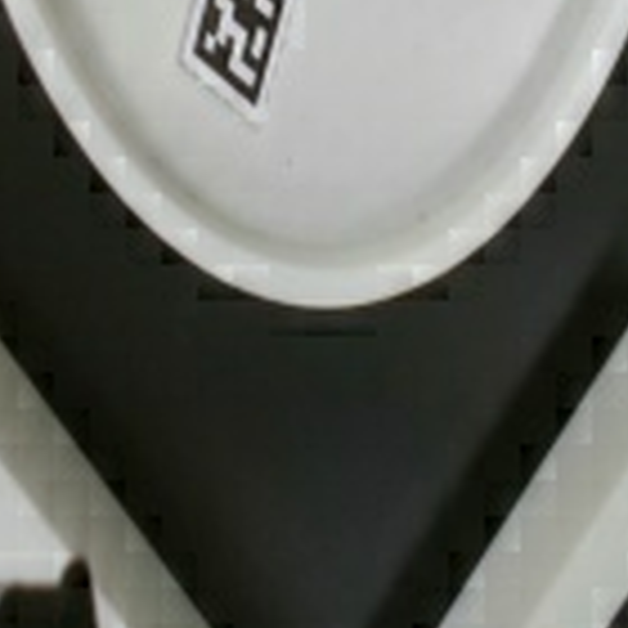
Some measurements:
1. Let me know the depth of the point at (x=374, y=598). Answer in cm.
24.5 cm
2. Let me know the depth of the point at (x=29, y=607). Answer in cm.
8.0 cm
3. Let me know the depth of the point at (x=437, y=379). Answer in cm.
23.2 cm
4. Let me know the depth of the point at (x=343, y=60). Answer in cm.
20.7 cm
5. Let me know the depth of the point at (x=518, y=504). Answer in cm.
23.6 cm
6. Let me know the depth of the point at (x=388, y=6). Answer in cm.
20.5 cm
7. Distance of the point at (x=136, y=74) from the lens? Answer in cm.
20.2 cm
